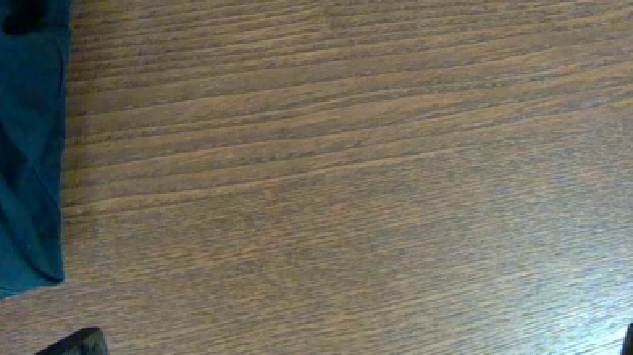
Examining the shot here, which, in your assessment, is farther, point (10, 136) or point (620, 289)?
point (620, 289)

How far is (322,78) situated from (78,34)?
0.086 m

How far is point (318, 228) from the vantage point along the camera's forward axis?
195 mm

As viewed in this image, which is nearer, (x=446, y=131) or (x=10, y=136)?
(x=10, y=136)

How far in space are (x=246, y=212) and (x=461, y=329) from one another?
93mm

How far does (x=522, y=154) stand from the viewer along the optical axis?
0.199 m

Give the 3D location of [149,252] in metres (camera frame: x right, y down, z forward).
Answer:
(-0.058, 0.026, 0.192)

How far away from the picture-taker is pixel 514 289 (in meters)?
0.199

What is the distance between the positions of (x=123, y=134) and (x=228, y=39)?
5.0cm

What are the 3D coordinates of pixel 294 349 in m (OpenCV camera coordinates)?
(-0.008, 0.063, 0.195)

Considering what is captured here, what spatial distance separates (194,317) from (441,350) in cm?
9.2

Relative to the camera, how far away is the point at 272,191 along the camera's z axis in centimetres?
19.4

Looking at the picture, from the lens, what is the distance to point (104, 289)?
7.53 inches

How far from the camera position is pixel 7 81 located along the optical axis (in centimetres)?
15.2

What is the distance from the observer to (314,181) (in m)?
0.195

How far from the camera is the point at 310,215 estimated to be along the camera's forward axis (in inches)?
7.68

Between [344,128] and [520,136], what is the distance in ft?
0.228

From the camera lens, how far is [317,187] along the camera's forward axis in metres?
0.195

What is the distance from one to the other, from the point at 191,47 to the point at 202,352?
0.109m

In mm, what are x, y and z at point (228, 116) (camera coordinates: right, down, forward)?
(-31, -22, 194)
